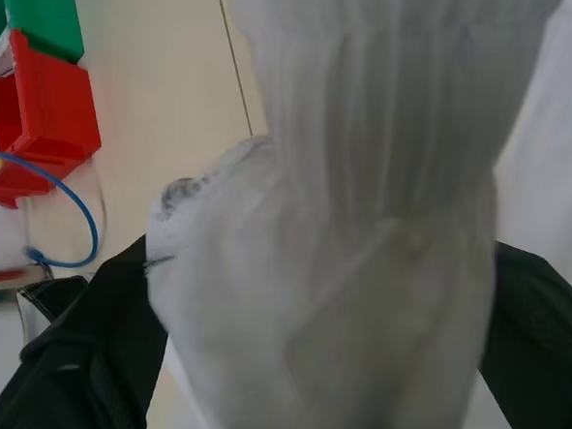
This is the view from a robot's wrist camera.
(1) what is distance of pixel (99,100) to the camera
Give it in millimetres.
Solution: Approximately 452 mm.
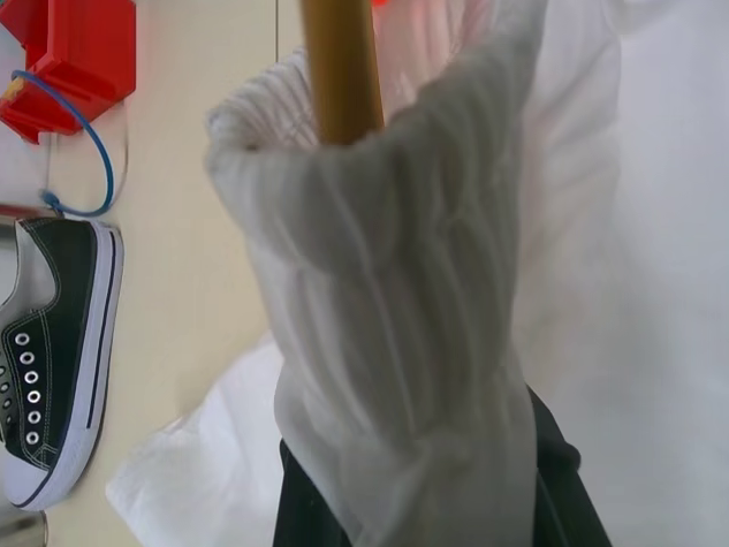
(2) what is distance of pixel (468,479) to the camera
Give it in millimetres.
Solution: Approximately 66 mm.
